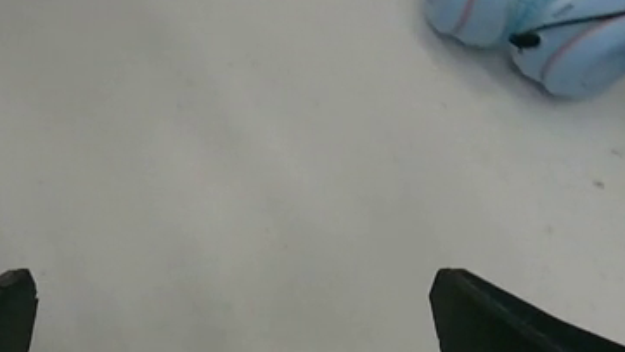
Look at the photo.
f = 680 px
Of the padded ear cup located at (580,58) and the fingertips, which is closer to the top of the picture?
The padded ear cup located at (580,58)
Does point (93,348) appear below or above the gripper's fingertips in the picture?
Below
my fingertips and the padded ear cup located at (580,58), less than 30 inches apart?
Yes
